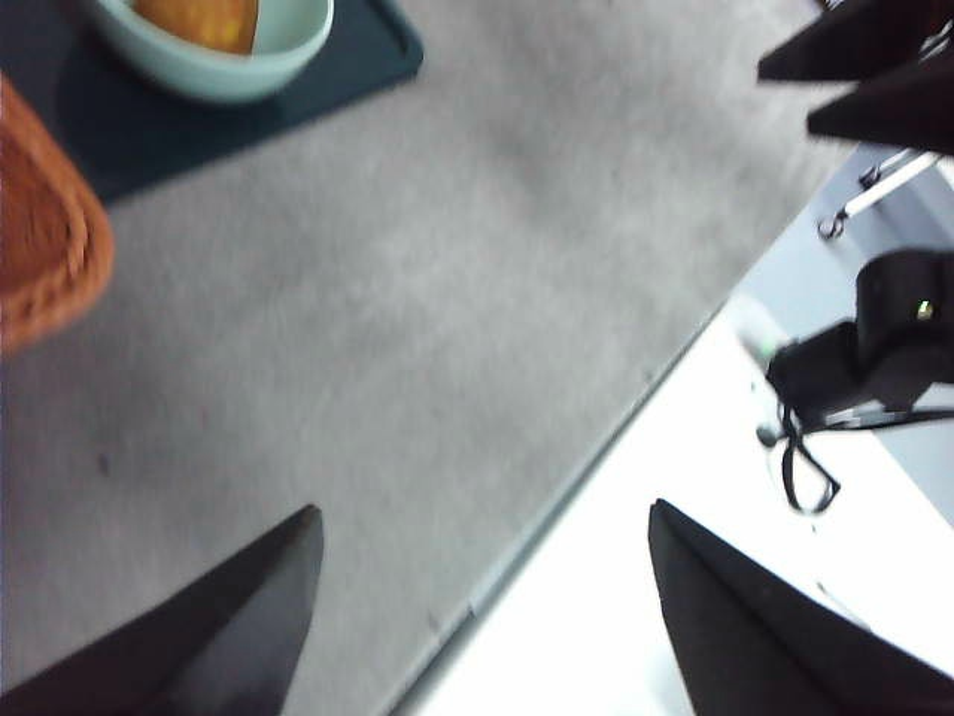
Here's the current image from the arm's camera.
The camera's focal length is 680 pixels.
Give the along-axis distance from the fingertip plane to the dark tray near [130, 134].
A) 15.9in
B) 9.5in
B
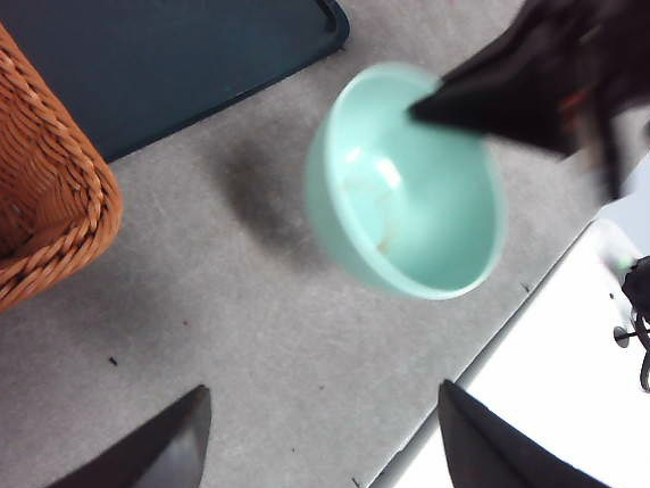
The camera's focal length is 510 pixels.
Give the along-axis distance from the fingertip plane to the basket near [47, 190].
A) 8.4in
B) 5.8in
B
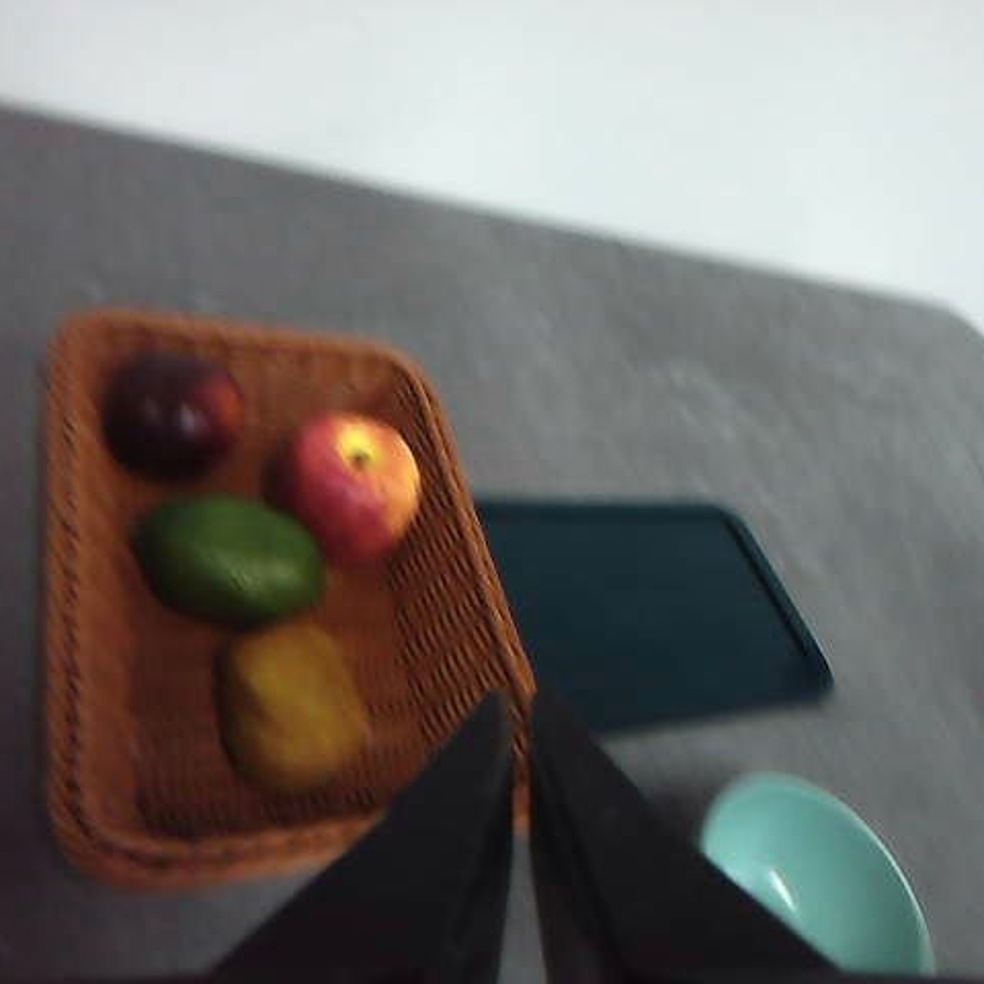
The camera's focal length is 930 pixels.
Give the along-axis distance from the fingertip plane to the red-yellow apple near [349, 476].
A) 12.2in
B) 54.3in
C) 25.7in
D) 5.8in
A
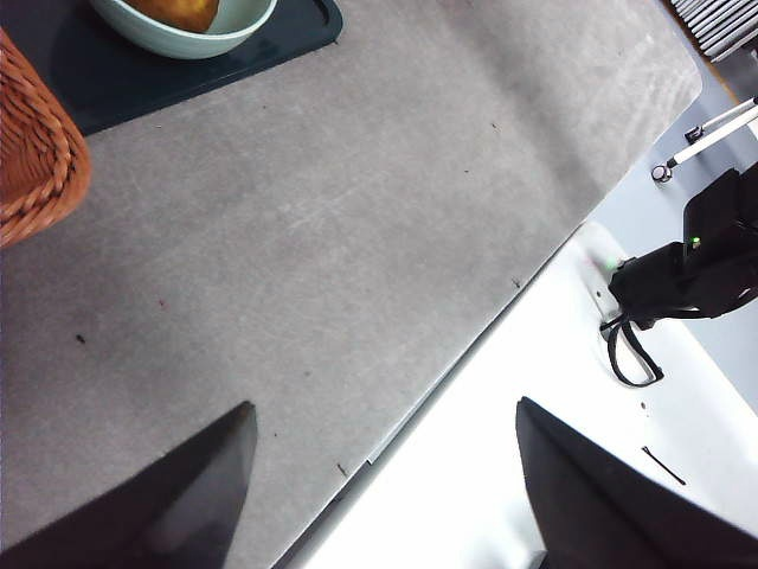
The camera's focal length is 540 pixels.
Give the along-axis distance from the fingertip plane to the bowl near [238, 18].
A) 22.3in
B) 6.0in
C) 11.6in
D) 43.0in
C
